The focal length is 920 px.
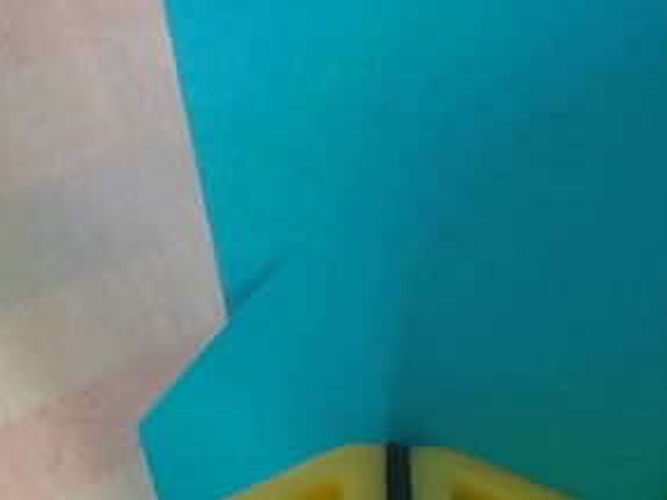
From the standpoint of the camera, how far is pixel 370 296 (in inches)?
3.43

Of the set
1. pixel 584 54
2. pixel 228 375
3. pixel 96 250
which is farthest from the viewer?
pixel 96 250

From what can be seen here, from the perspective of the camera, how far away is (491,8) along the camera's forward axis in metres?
0.063

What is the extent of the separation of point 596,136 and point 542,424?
27mm

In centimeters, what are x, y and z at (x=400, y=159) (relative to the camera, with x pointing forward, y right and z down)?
(7.7, 0.6, -0.8)

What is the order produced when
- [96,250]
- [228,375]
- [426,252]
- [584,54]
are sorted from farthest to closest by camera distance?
[96,250] → [228,375] → [426,252] → [584,54]

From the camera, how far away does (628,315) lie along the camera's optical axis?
6.5cm

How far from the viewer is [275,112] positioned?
8.6 centimetres

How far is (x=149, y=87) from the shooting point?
0.367 ft

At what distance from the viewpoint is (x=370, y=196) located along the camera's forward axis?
8.2 centimetres

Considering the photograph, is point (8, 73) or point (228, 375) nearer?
point (228, 375)

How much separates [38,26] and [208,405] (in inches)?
2.40

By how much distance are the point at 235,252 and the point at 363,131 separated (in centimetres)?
2.8

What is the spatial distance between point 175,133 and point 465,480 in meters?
0.055

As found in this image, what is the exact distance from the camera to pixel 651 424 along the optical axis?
0.067 metres

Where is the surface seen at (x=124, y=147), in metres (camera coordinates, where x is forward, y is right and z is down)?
(0.125, -0.028, -0.014)

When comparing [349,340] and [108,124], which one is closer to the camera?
[349,340]

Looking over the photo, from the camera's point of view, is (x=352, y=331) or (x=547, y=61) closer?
(x=547, y=61)

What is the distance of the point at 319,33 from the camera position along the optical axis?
0.253ft

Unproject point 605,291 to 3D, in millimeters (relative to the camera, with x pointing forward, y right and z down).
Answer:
(66, 20, 3)

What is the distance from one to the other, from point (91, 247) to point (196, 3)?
2.78 inches

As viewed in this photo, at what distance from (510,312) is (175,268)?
2.48 inches

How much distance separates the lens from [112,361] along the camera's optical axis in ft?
0.528
